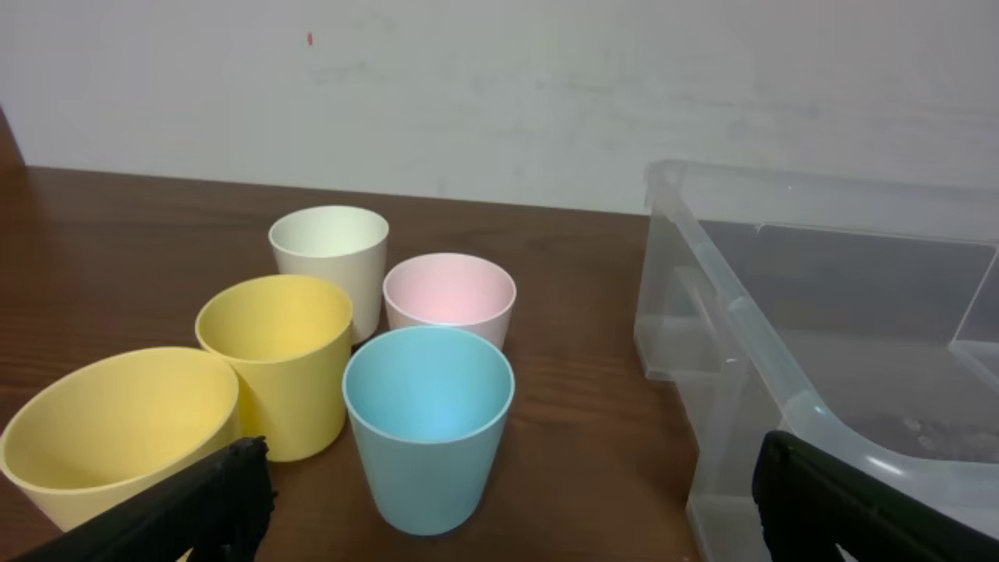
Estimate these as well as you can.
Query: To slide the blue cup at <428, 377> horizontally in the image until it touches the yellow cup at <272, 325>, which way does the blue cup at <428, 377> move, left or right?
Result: left
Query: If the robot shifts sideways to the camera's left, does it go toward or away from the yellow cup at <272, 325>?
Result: toward
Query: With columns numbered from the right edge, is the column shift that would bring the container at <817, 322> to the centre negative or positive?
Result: positive
